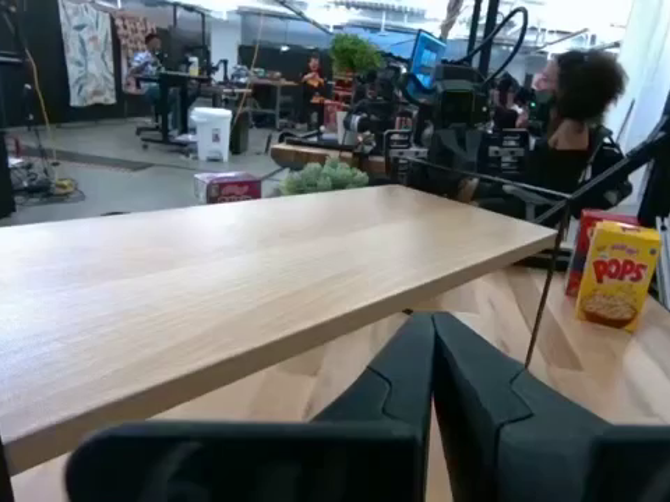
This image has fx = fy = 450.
**Edge to edge, how wide is the yellow cereal box?
(a) 2 in (b) 3 in**
(b) 3 in

**I'd like the real length of the yellow cereal box, please.
(a) 5 in (b) 9 in**
(a) 5 in

